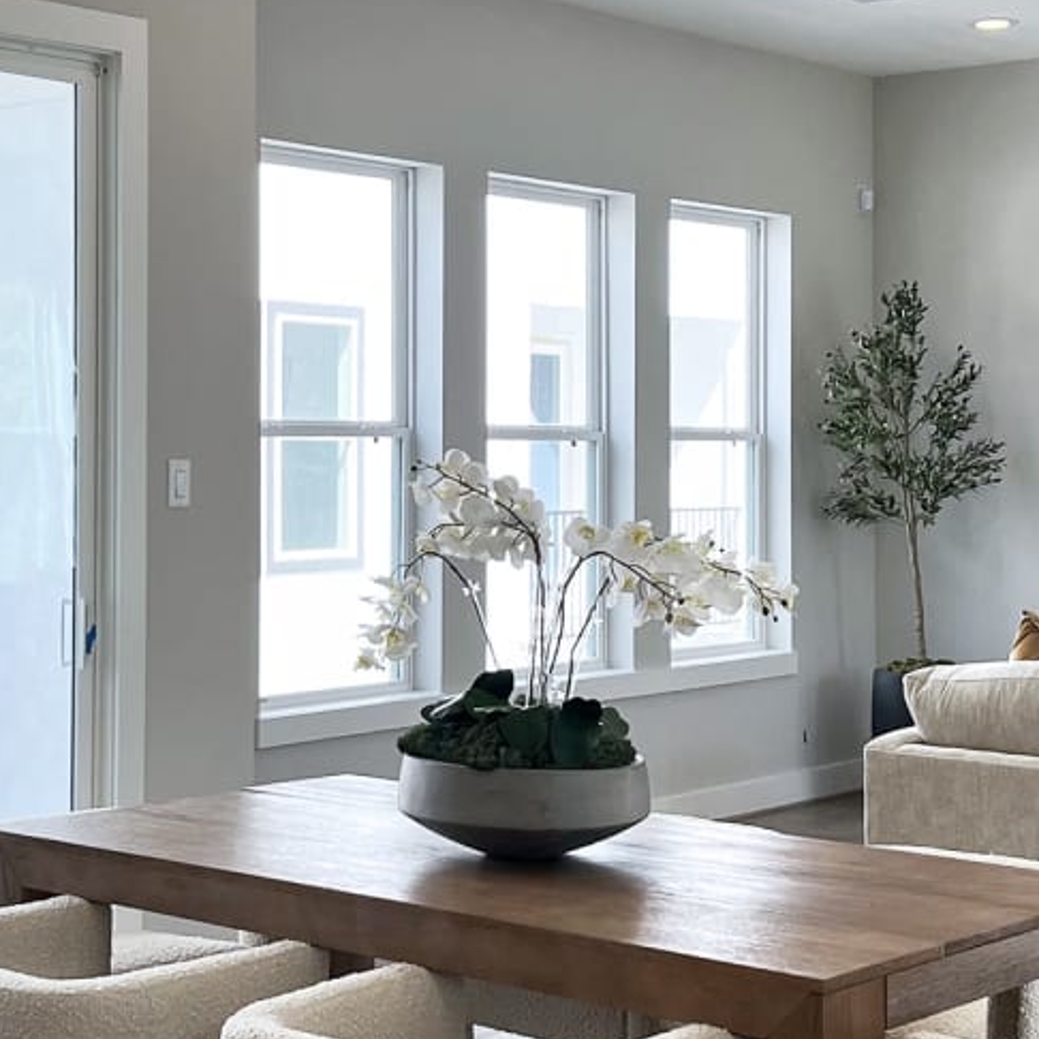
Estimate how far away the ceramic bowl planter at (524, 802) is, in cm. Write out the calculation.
Endpoints: (397, 804), (651, 808)
Real size ≈ 33.9 cm
Size in the image = sqrt((651 - 397)^2 + (808 - 804)^2) = 254 px
Focal length ≈ 2170 px
Distance = focal length * real size / size in the image = 2170 * 33.9 / 254 = 289.6 cm
